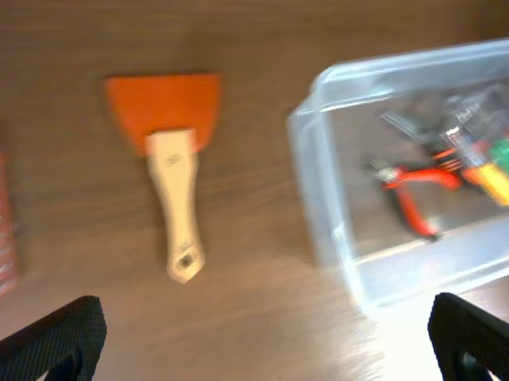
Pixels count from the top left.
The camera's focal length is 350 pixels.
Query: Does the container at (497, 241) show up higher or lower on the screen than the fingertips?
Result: higher
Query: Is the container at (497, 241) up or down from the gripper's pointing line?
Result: down
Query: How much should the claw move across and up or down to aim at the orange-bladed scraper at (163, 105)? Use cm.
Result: left 9 cm and up 1 cm
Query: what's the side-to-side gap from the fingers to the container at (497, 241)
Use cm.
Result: right 24 cm
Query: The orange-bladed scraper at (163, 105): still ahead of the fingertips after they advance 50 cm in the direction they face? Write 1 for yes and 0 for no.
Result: 0
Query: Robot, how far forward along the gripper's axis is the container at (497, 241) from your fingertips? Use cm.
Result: about 23 cm
